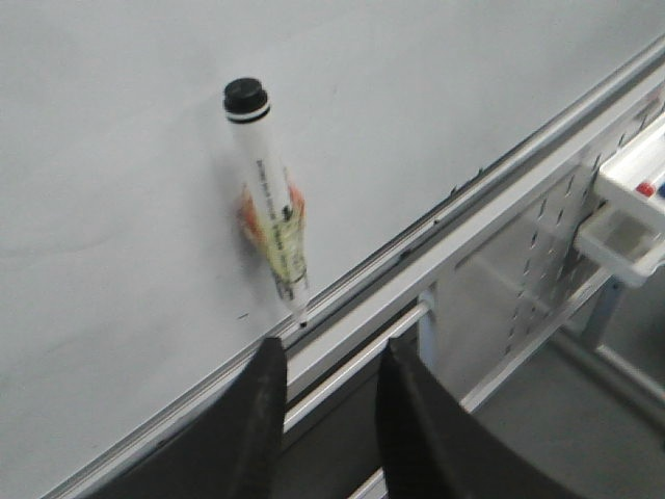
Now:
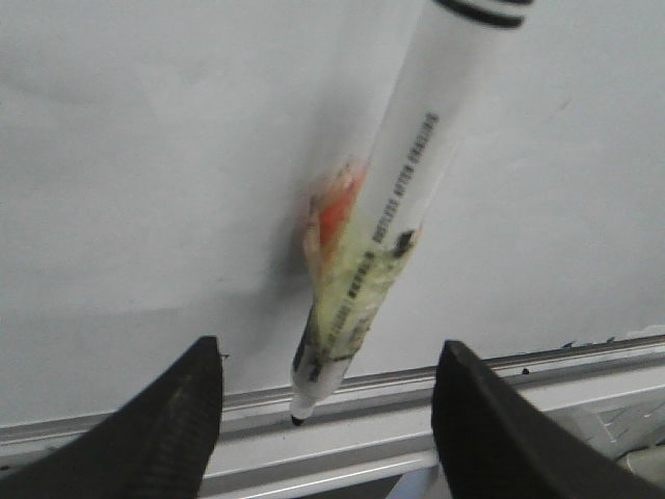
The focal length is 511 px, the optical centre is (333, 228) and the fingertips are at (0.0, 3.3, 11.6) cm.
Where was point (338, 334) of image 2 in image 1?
[287, 269]
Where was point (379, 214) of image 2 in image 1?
[266, 208]
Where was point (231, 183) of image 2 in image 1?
[197, 228]
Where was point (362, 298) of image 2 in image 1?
[286, 247]
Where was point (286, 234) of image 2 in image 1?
[237, 235]
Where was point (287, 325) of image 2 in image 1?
[267, 281]
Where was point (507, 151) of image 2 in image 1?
[322, 127]
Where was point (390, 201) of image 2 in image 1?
[267, 200]
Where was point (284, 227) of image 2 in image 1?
[233, 232]
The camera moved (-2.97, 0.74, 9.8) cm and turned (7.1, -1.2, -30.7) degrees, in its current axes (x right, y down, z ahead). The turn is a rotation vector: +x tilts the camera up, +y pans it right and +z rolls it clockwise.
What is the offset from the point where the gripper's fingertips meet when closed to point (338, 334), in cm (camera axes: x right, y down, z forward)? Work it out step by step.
Same point in image 1: (287, 269)
Lens distortion: small
Corrected for the turn = (287, 269) rotated by (-7.1, 1.2, 30.7) degrees = (265, 303)
Parallax in x = 265 - 338 = -73 px
Pixels from centre = 265 - 333 = -68 px
Depth = (focal length * move right - pixels from centre * move ahead) / parallax = (511 * (-2.97) - (-68) * 9.8) / (-73) = (-1517.67 - (-666.4)) / (-73) = -851.27 / (-73) = 11.7 cm
Right of the camera = (x - centre x) * depth / focal length = (338 - 333) * 11.7 / 511 = 0.1 cm
Down from the camera = (y - centre y) * depth / focal length = (334 - 228) * 11.7 / 511 = 2.4 cm
Offset = (right, down, depth) - fingertips = (0.1, 2.4, 11.7) - (0.0, 3.3, 11.6) = (0.1, -0.9, 0.1) cm
Between the fingers? yes
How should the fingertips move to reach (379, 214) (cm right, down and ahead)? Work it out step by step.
Same point in image 1: (266, 208)
Lens distortion: small
Corrected for the turn = (266, 208) rotated by (-7.1, 1.2, 30.7) degrees = (279, 240)
Parallax in x = 279 - 379 = -100 px
Pixels from centre = 279 - 333 = -54 px
Depth = (focal length * move right - pixels from centre * move ahead) / parallax = (511 * (-2.97) - (-54) * 9.8) / (-100) = (-1517.67 - (-529.2)) / (-100) = -988.47 / (-100) = 9.9 cm
Right of the camera = (x - centre x) * depth / focal length = (379 - 333) * 9.9 / 511 = 0.9 cm
Down from the camera = (y - centre y) * depth / focal length = (214 - 228) * 9.9 / 511 = -0.3 cm
Offset = (right, down, depth) - fingertips = (0.9, -0.3, 9.9) - (0.0, 3.3, 11.6) = (0.9, -3.6, -1.7) cm
Between the fingers? no
